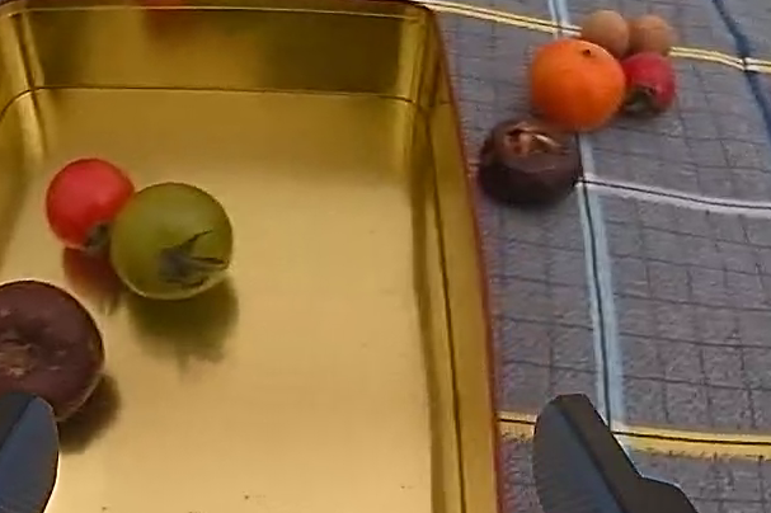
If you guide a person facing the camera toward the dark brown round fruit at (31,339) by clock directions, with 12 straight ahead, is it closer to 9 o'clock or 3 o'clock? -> 3 o'clock
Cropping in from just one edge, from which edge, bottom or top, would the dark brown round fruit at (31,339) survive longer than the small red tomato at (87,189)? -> Top
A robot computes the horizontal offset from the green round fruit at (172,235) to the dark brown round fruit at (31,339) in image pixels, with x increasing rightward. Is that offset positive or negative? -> Negative
